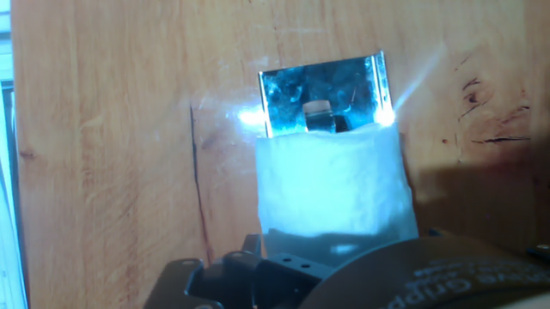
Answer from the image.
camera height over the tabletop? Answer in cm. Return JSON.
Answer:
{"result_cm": 32.5}
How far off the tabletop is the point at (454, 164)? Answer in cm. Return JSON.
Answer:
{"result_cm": 0.0}
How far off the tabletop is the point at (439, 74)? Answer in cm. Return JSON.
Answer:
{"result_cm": 0.0}
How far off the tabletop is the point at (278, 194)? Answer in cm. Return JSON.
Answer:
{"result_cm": 11.1}
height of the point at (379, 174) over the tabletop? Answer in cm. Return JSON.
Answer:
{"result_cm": 10.7}
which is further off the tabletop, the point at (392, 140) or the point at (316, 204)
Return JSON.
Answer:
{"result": "point at (316, 204)"}
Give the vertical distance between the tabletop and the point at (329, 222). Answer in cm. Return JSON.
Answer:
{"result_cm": 11.8}
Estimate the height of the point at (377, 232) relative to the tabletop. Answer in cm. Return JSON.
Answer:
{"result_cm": 11.1}
